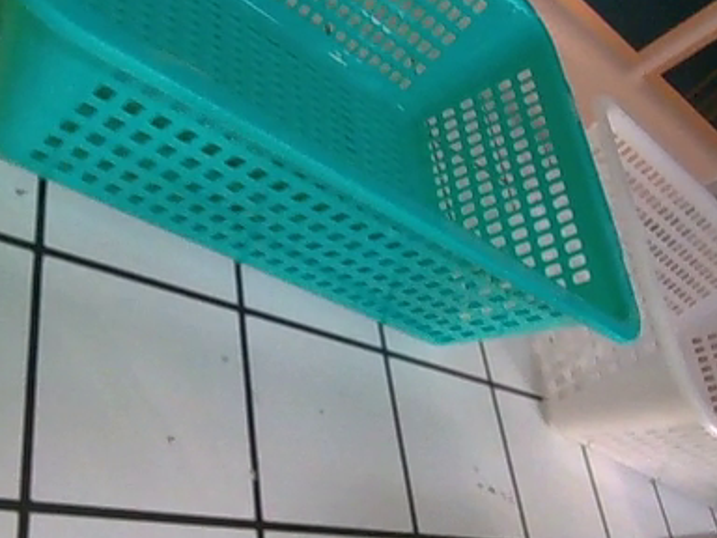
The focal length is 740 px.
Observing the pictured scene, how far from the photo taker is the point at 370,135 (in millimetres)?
502

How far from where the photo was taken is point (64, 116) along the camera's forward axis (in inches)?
9.72

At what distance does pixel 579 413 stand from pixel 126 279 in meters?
0.31

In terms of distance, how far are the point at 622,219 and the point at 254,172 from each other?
0.907 ft

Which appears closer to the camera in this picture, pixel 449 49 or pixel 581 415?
pixel 581 415

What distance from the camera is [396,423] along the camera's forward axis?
388 mm

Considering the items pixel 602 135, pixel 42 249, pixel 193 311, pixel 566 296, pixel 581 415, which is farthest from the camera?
pixel 602 135

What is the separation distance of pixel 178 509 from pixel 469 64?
1.222 ft

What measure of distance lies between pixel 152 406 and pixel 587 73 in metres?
0.54

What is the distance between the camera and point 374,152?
493mm

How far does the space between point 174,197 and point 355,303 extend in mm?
124

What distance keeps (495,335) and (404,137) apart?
17.7 centimetres

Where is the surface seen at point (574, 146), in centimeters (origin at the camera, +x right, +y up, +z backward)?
(12.8, 7.2, -46.7)

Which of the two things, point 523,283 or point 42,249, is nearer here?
point 42,249

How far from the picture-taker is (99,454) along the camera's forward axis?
0.25 m

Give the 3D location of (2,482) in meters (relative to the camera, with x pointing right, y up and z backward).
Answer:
(-0.115, -0.069, -0.224)

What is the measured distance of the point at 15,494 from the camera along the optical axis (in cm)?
22.5

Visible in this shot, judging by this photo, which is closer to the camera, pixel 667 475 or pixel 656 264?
pixel 667 475

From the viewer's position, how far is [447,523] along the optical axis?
380 millimetres

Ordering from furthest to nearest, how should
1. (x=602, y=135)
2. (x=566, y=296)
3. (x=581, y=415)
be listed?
(x=602, y=135), (x=581, y=415), (x=566, y=296)

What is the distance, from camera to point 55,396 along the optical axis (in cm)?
25.1

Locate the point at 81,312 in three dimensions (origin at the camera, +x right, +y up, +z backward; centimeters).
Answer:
(-10.7, -1.7, -27.6)

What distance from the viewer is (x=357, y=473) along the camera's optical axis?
349 mm
